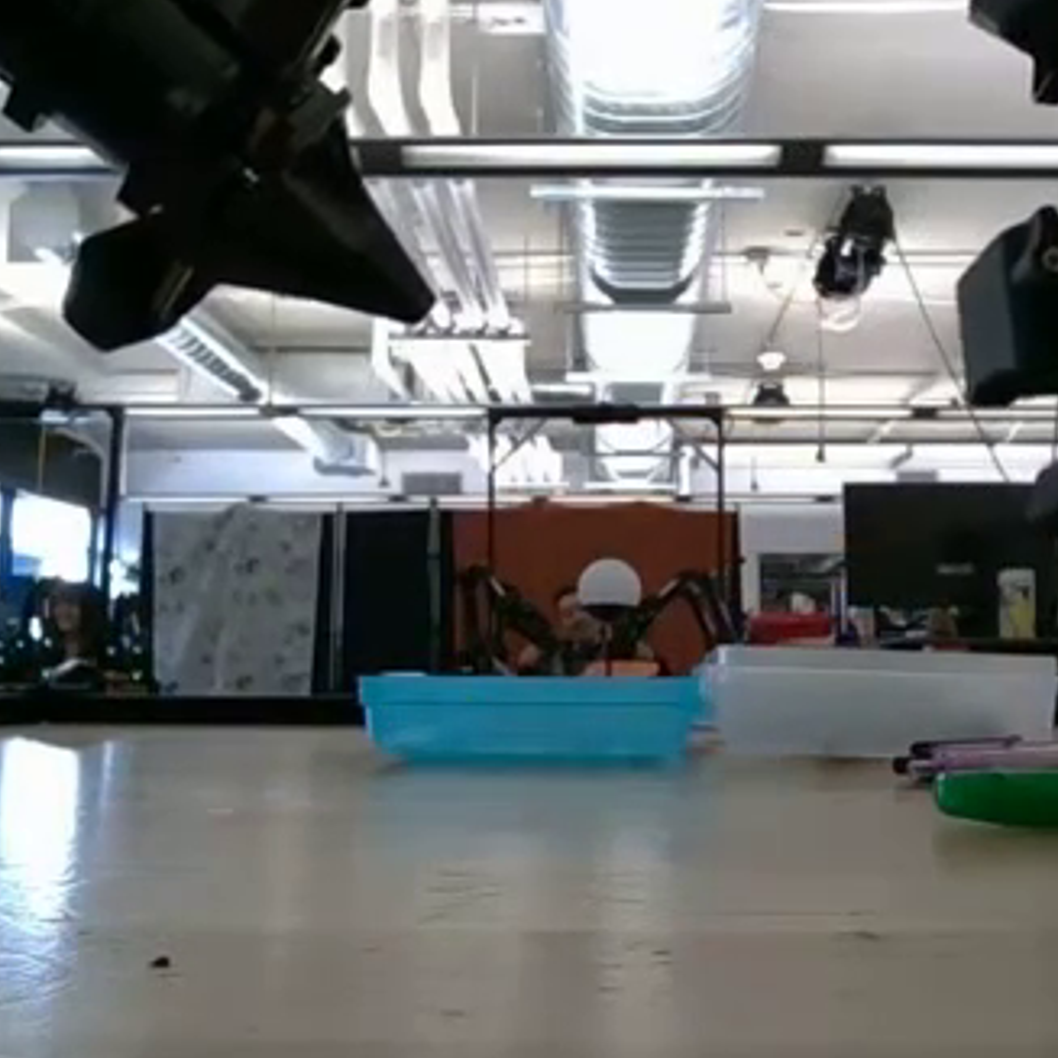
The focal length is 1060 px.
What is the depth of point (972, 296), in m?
0.251
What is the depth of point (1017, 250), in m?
0.229
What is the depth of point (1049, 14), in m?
0.222
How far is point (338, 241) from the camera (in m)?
0.369
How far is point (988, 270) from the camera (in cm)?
23.9
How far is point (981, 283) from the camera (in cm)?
24.3
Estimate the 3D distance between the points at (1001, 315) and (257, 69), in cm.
24.4
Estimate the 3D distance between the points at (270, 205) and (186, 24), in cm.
6.3
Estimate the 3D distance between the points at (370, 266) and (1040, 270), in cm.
24.2
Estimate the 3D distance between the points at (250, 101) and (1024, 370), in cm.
26.6
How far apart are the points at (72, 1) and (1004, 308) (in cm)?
29.5
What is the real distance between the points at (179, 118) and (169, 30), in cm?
3.1
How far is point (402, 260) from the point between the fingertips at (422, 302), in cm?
1.7
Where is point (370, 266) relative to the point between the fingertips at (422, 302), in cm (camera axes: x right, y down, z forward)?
-1.4, -0.7, -2.3
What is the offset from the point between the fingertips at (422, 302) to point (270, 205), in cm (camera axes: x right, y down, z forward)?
-4.2, -2.1, -4.7
